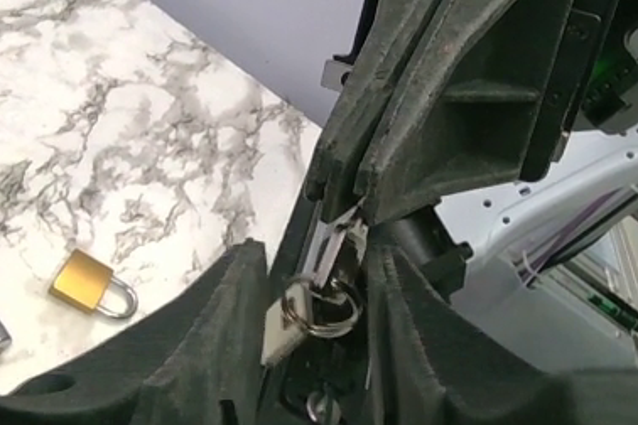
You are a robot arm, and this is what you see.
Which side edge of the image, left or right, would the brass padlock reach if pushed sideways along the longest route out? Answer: right
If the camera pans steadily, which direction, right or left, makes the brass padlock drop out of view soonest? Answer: right
